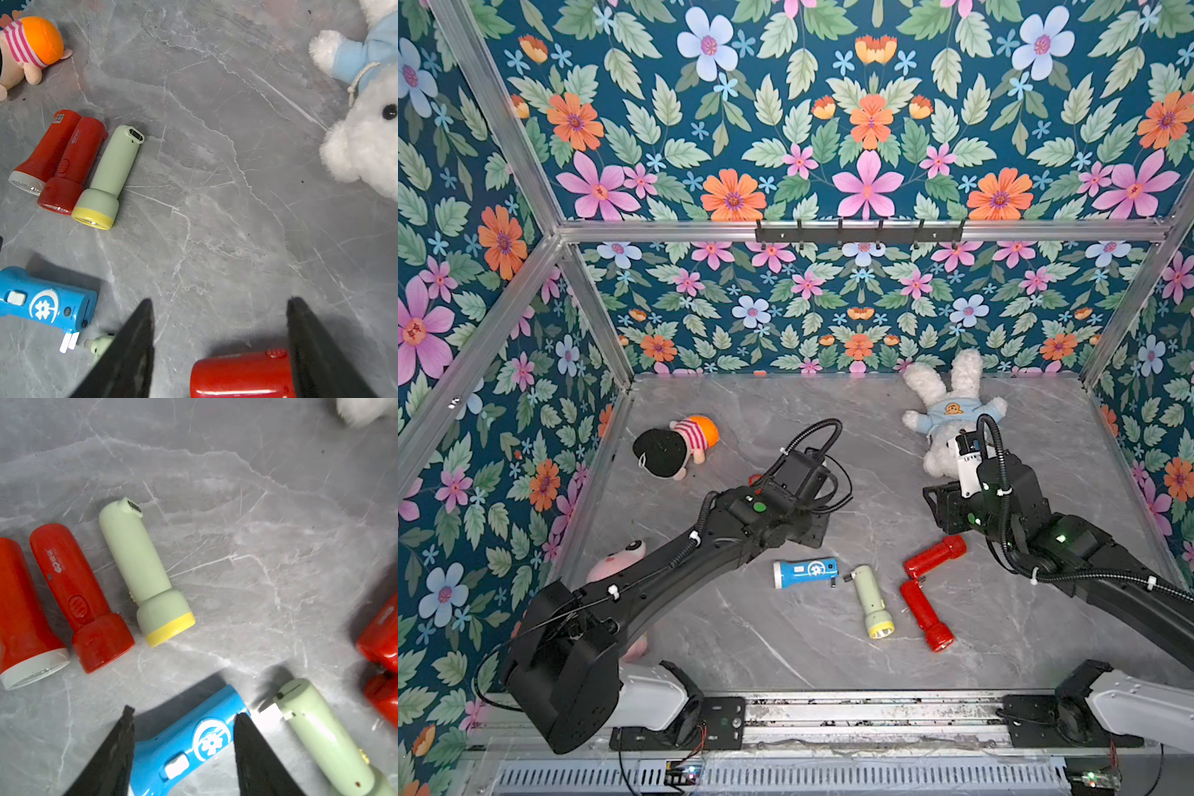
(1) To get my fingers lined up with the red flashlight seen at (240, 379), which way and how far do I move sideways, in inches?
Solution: Probably 0.8in to the right.
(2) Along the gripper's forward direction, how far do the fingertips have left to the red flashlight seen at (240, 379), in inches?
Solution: 2.1in forward.
